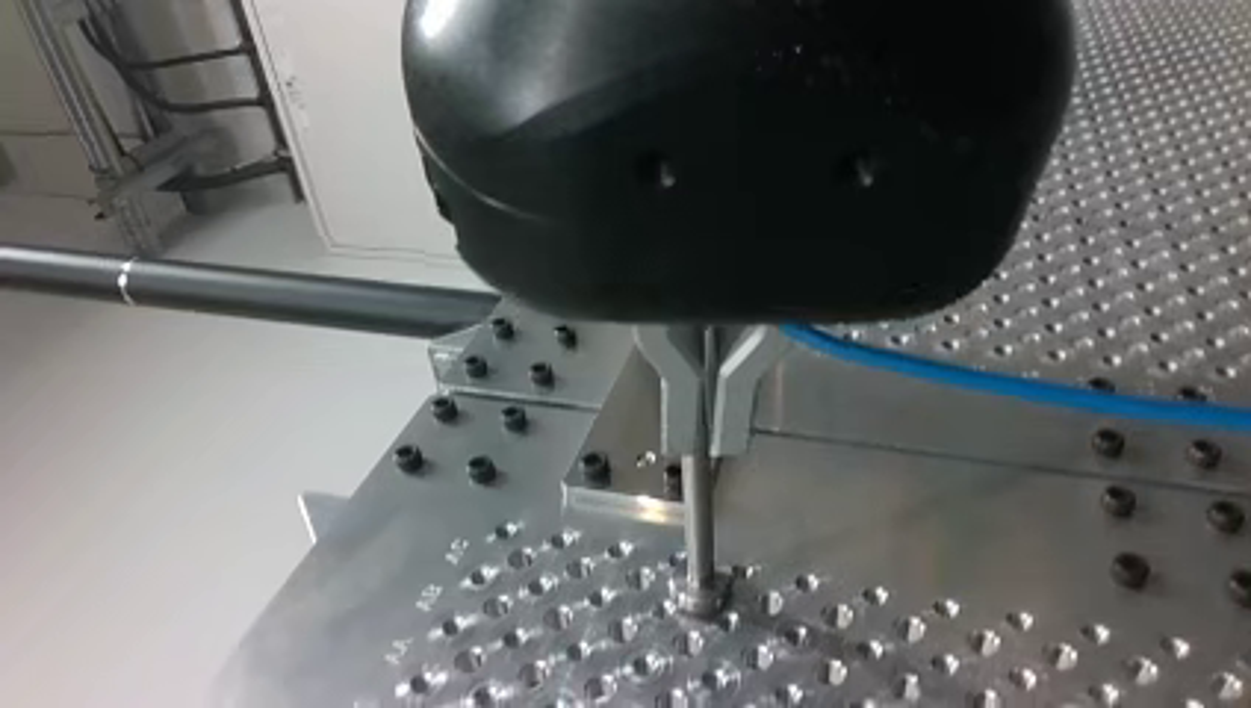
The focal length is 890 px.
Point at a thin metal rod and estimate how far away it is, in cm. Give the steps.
Position in the image: (346, 302)
Endpoints: (245, 316), (250, 269)
Span in pixels = sqrt((250 - 245)^2 + (316 - 269)^2) = 47 px
Actual span ≈ 2.7 cm
Depth = focal length * actual span / span in pixels = 890 * 2.7 / 47 = 51.1 cm
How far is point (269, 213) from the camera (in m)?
2.142
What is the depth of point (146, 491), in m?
1.416
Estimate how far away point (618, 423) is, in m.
0.337
